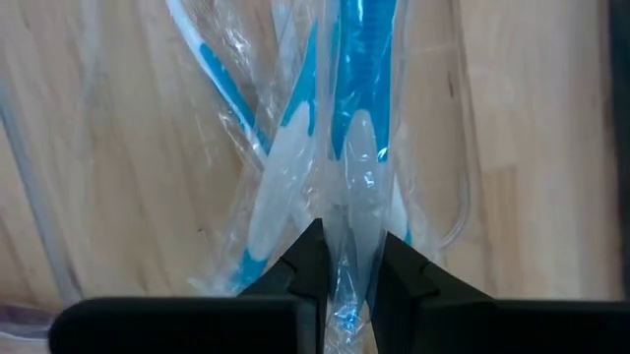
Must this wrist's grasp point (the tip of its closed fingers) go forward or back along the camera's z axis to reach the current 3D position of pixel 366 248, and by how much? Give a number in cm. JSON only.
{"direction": "back", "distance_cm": 2.0}

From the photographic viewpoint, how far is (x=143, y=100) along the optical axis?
138 millimetres

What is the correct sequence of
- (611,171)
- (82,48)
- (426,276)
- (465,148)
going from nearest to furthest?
(426,276)
(82,48)
(465,148)
(611,171)

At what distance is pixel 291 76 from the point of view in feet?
0.475

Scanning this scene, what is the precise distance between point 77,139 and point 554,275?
26.7 cm

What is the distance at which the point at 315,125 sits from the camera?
138mm

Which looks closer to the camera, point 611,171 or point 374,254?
point 374,254

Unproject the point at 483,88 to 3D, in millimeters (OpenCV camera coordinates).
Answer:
(89, -49, 169)

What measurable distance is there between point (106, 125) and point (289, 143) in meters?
0.079

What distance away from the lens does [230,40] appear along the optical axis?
141 millimetres

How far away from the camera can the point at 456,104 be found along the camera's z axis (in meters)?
0.167

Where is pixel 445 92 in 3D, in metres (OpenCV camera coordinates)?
(0.067, -0.045, 0.165)

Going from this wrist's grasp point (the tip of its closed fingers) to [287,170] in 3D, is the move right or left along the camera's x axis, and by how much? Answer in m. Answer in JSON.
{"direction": "left", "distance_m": 0.023}

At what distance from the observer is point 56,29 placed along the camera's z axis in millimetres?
129

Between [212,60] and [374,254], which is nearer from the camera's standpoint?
[374,254]

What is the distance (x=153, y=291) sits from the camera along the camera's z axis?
14.9 centimetres

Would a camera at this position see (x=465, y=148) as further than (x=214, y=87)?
Yes

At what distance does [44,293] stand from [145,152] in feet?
0.249

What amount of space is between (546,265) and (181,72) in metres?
0.229

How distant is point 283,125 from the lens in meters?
0.139

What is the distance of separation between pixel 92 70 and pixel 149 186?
0.175ft

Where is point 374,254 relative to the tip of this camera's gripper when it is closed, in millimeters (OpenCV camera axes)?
(5, 1, -25)

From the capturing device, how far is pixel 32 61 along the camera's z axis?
0.128 m

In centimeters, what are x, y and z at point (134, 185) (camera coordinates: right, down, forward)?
(-8.1, 0.3, 14.2)

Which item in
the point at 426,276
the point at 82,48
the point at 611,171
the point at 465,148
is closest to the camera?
the point at 426,276

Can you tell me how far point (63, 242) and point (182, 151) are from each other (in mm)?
64

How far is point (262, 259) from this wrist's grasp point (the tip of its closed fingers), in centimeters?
5.6
